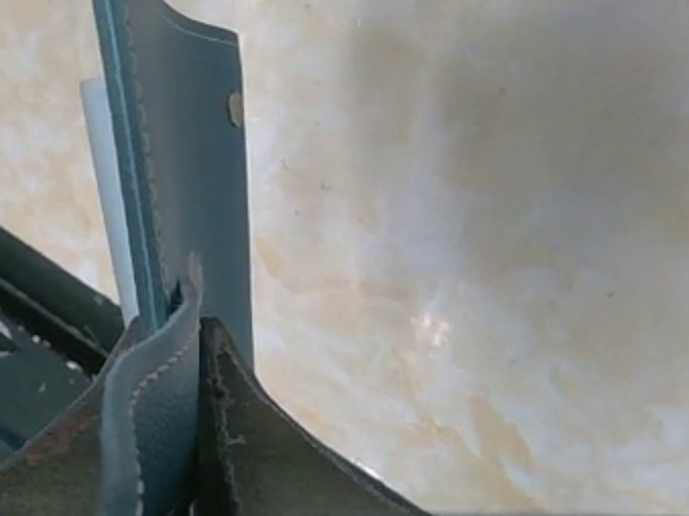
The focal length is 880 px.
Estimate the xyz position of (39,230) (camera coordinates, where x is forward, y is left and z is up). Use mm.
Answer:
(379, 137, 12)

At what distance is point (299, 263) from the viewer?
327 mm

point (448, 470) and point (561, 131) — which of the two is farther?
point (448, 470)

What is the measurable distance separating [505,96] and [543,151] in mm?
21

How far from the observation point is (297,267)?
328 millimetres

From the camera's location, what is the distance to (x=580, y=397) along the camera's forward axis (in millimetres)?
298

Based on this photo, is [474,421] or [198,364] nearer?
[198,364]

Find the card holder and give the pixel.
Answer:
(169, 124)

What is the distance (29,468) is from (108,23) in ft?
0.198

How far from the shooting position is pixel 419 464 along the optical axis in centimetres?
32.9

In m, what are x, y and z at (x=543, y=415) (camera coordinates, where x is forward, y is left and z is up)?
(0.305, -0.064, -0.051)

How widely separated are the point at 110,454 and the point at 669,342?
0.230 m

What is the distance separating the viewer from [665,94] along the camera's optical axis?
0.264 meters

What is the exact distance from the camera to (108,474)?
0.265 ft

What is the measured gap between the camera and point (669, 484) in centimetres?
29.4

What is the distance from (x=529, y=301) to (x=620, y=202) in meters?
0.043

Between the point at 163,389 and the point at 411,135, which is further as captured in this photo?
the point at 411,135

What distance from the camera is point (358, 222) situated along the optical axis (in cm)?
31.4
